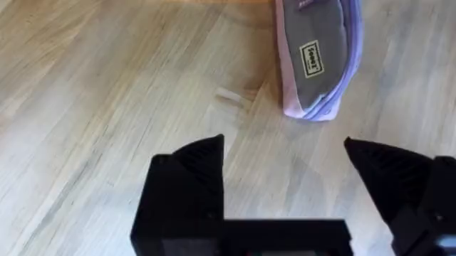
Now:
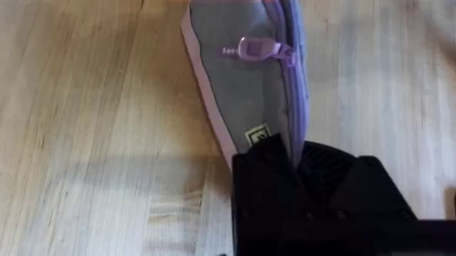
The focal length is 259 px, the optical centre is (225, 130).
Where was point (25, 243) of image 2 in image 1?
[134, 80]
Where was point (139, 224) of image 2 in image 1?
[208, 96]
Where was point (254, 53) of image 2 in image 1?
out of view
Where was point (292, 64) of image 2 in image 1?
out of view
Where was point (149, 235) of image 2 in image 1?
[213, 106]
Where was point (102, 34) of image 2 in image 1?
out of view
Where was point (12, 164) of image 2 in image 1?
[141, 32]
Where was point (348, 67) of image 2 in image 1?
[399, 46]
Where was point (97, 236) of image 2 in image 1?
[179, 93]
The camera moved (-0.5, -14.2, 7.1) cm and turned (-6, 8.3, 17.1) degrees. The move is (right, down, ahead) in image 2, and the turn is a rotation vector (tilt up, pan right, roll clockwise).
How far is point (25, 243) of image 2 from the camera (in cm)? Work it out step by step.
Match in image 1: (134, 80)
Lens distortion: small
Corrected for the turn = (134, 80) rotated by (6, -8.3, -17.1) degrees = (71, 85)
Shift in y = 85 - 243 = -158 px
Pixels from centre = 85 - 130 = -45 px
Depth = (focal length * move down - pixels from centre * move ahead) / shift = (259 * (-14.2) - (-45) * 7.1) / (-158) = (-3677.8 - (-319.5)) / (-158) = -3358.3 / (-158) = 21.3 cm
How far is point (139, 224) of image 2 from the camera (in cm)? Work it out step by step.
Match in image 1: (208, 96)
Lens distortion: small
Corrected for the turn = (208, 96) rotated by (6, -8.3, -17.1) degrees = (156, 80)
Shift in y = 80 - 224 = -144 px
Pixels from centre = 80 - 130 = -50 px
Depth = (focal length * move down - pixels from centre * move ahead) / shift = (259 * (-14.2) - (-50) * 7.1) / (-144) = (-3677.8 - (-355)) / (-144) = -3322.8 / (-144) = 23.1 cm
